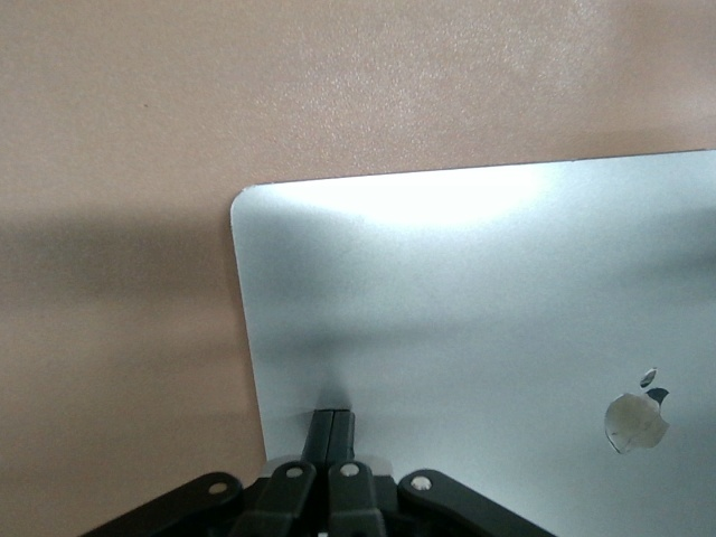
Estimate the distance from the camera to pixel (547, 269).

approx. 164 mm

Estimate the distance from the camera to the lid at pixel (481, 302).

approx. 163 mm

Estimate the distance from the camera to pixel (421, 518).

approx. 103 mm

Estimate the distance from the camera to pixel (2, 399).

approx. 147 mm

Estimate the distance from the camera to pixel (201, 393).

approx. 158 mm

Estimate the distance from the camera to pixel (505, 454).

approx. 180 mm

